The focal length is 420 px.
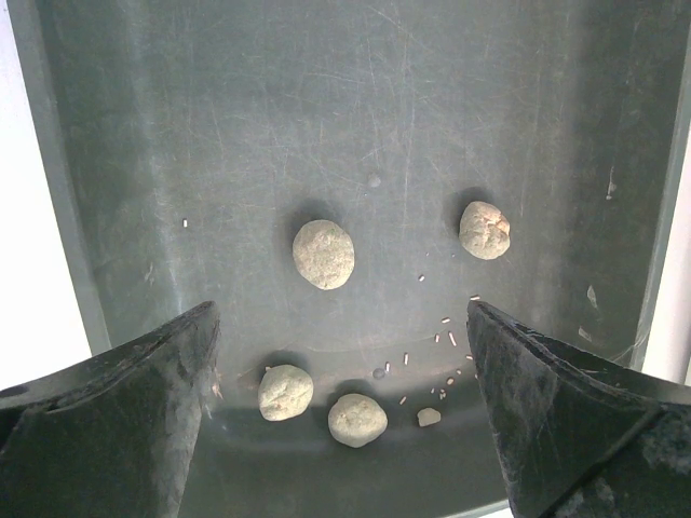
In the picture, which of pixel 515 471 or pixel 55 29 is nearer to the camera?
pixel 515 471

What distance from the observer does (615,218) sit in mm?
216

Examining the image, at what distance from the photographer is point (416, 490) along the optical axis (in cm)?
23.5

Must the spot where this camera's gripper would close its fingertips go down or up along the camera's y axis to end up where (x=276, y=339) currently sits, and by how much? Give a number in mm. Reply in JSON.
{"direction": "down", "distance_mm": 27}

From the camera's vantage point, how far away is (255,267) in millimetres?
226

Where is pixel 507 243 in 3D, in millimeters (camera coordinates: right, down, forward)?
(87, -9, 229)

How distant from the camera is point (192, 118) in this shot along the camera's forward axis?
0.200 m

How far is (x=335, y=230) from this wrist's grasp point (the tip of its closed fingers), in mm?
71

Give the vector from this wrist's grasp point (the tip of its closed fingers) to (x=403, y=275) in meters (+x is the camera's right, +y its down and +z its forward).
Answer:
(0.034, -0.009, 0.094)

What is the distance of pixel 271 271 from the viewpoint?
228 mm

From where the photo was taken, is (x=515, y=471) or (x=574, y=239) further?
(x=574, y=239)

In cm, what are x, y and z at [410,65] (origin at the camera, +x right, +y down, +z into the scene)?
(3.1, -9.9, 21.2)

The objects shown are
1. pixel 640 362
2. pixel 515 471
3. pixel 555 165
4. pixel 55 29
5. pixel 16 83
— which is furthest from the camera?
pixel 555 165

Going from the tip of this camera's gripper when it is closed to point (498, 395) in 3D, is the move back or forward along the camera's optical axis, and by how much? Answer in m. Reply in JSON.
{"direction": "back", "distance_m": 0.029}

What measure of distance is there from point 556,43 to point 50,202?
10.66 inches

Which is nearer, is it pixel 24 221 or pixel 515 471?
pixel 515 471

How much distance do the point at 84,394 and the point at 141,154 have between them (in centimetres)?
14.9

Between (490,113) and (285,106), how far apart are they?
0.110 meters

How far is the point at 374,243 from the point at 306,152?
6.1cm

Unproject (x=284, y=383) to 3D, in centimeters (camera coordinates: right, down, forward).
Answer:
(-3.5, 6.8, 23.2)

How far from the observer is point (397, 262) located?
0.789 ft

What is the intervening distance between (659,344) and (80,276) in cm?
35.4

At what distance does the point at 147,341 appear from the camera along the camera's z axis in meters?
0.106

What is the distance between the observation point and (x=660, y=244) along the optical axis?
0.647 ft

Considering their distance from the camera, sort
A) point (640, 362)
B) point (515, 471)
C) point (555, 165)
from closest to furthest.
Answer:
point (515, 471), point (640, 362), point (555, 165)

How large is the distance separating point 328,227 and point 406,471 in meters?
0.151

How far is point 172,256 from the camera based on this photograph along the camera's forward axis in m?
0.215
